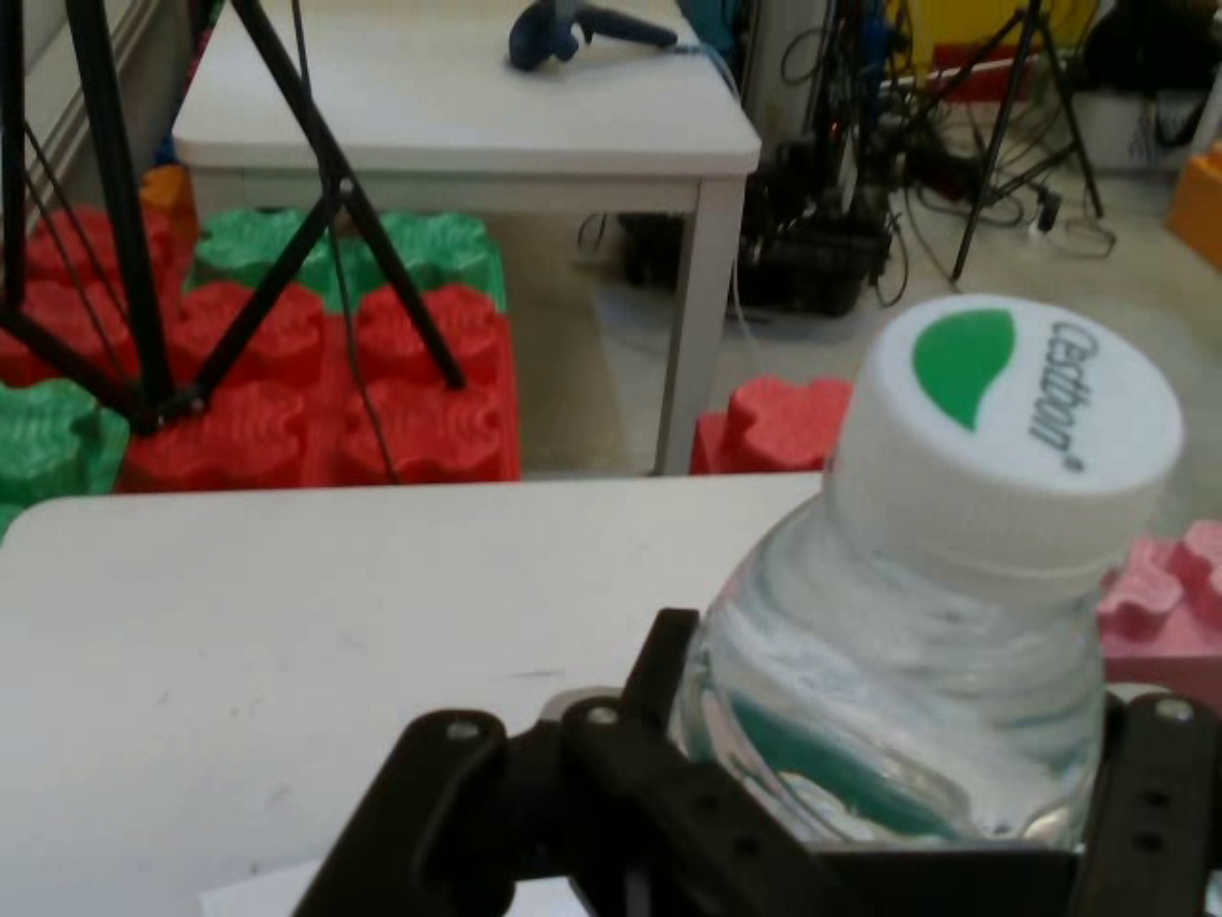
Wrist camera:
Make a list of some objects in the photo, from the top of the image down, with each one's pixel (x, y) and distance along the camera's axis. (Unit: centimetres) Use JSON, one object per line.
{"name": "green plastic block", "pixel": [438, 251], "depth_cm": 107.6}
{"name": "red plastic block", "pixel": [44, 260], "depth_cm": 101.9}
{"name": "red plastic block", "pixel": [60, 310], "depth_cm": 96.0}
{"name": "red plastic block", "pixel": [466, 319], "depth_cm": 99.2}
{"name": "red plastic block", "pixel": [287, 346], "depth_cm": 94.3}
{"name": "black tripod", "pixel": [147, 404], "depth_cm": 83.4}
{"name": "red plastic block", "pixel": [770, 423], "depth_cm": 89.7}
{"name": "red plastic block", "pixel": [252, 434], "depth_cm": 85.3}
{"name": "red plastic block", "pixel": [438, 434], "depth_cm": 86.2}
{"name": "green plastic block", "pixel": [56, 440], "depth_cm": 83.1}
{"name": "red plastic block", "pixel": [1159, 619], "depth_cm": 101.3}

